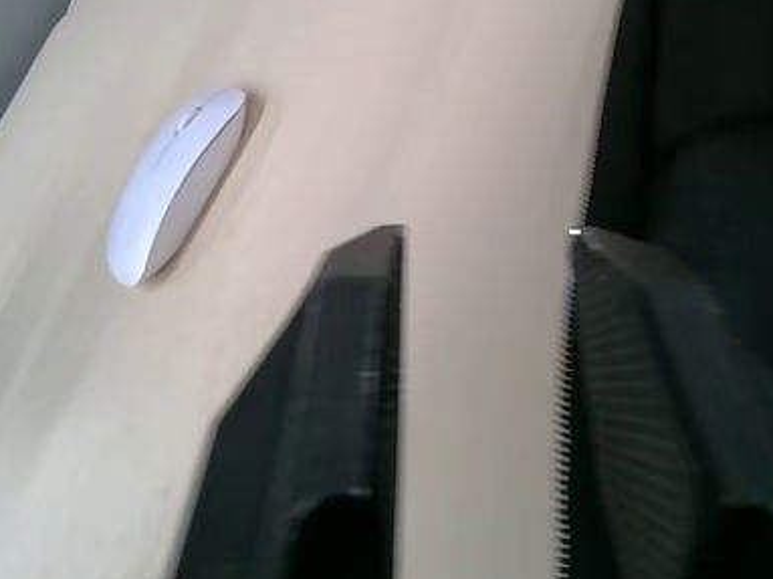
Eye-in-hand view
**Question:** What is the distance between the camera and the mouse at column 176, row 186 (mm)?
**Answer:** 370 mm.

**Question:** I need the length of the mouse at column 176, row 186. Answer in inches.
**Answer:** 4.3 in.

